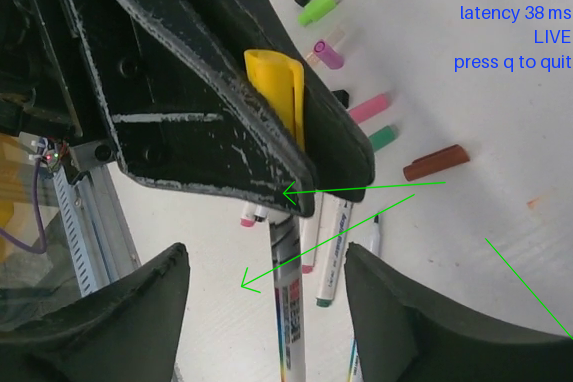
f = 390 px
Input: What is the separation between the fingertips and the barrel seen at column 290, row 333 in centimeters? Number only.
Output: 3.1
